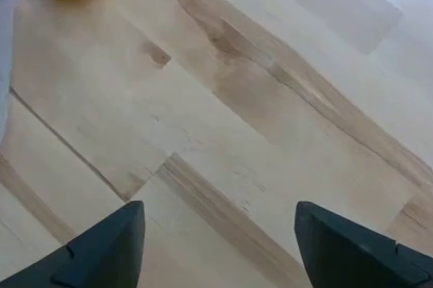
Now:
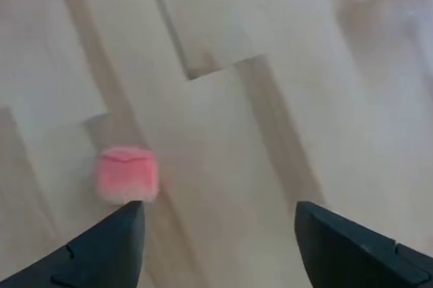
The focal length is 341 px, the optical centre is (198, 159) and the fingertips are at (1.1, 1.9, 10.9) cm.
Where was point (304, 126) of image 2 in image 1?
[232, 192]
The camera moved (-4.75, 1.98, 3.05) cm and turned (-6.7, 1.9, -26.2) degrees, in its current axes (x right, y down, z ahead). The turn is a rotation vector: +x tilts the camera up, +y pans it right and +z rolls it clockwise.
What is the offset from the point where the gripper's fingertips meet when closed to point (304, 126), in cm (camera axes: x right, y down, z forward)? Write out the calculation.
Match in image 1: (232, 192)
Lens distortion: small
Without the rotation = (232, 192) rotated by (6.7, -1.9, 26.2) degrees = (212, 162)
Disparity in x = 212 - 304 = -92 px
Pixels from centre = 212 - 198 = 14 px
Depth = (focal length * move right - pixels from centre * move ahead) / disparity = (341 * (-4.75) - 14 * 3.05) / (-92) = (-1619.75 - 42.7) / (-92) = -1662.45 / (-92) = 18.1 cm
Right of the camera = (x - centre x) * depth / focal length = (304 - 198) * 18.1 / 341 = 5.6 cm
Down from the camera = (y - centre y) * depth / focal length = (126 - 159) * 18.1 / 341 = -1.8 cm
From the fingertips = (right, down, depth) - fingertips = (5.6, -1.8, 18.1) - (1.1, 1.9, 10.9) = (4.5, -3.7, 7.2) cm
Between the fingers? no
